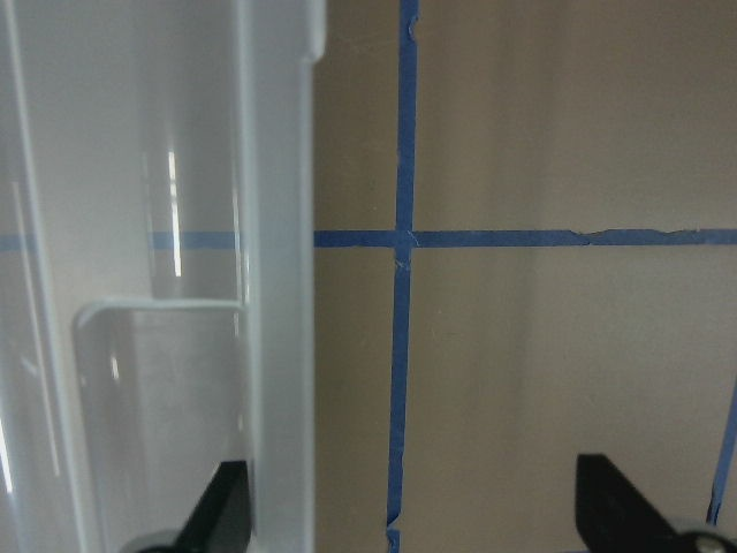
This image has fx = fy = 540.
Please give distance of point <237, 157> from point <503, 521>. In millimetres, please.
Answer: Around 303mm.
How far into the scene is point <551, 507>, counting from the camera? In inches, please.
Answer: Around 14.9in.
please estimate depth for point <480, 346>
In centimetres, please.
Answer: Around 34.0cm.
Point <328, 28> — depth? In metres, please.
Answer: Around 0.282m.
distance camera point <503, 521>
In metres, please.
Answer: Around 0.378m.
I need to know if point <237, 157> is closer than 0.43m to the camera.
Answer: Yes.
